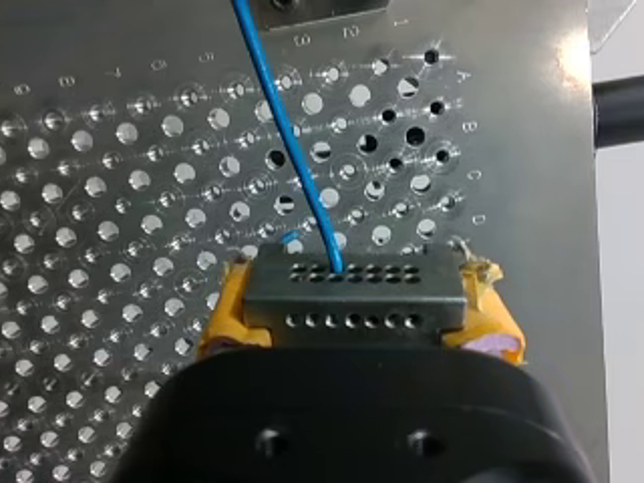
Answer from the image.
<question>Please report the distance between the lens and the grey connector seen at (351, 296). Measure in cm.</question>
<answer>Around 11.7 centimeters</answer>
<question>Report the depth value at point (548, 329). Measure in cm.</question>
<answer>Around 29.0 centimeters</answer>
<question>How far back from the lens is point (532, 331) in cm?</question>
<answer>Around 29.1 centimeters</answer>
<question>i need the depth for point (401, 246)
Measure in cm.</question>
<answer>Around 28.6 centimeters</answer>
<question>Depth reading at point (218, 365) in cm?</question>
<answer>Around 8.9 centimeters</answer>
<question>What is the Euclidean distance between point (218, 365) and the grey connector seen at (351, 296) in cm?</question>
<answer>Around 3.5 centimeters</answer>
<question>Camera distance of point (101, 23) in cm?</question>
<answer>Around 26.0 centimeters</answer>
